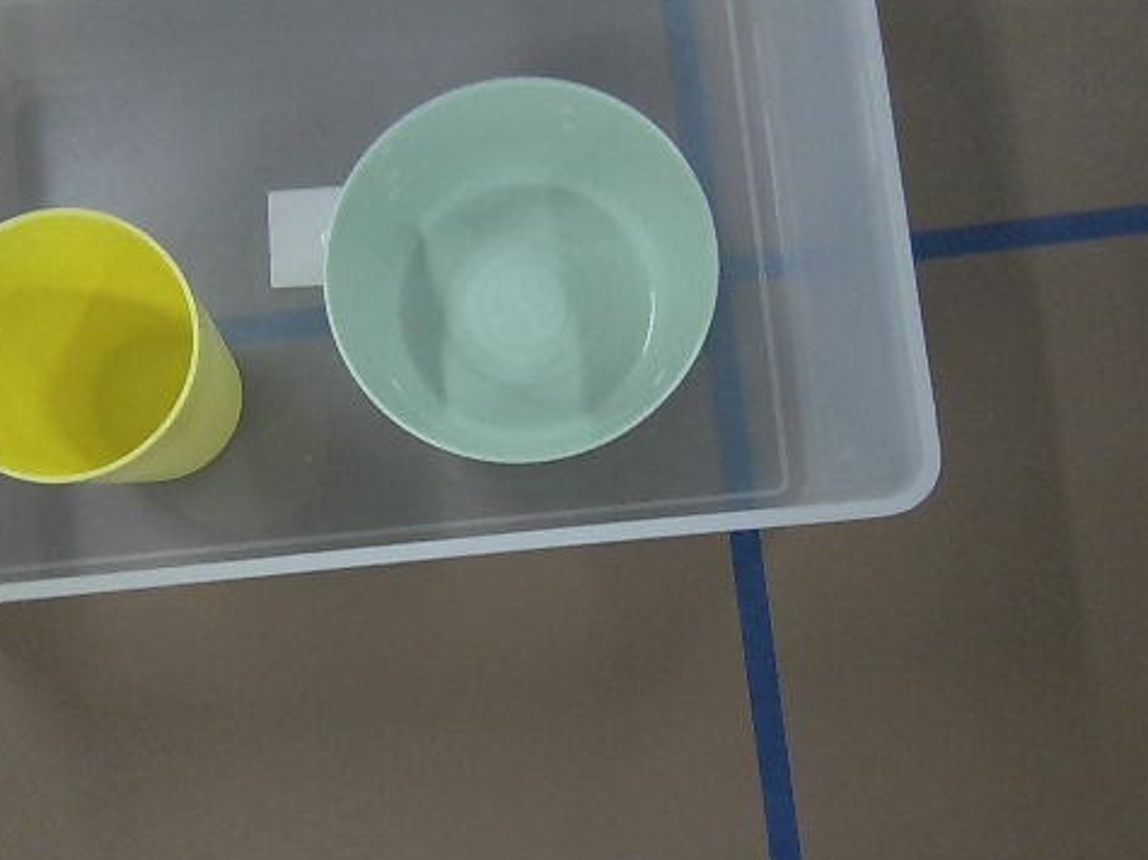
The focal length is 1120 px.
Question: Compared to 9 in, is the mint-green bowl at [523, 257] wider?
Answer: no

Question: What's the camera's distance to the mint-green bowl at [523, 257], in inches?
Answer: 15.1 in

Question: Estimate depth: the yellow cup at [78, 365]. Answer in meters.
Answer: 0.374 m

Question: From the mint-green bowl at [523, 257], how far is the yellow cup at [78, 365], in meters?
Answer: 0.153 m

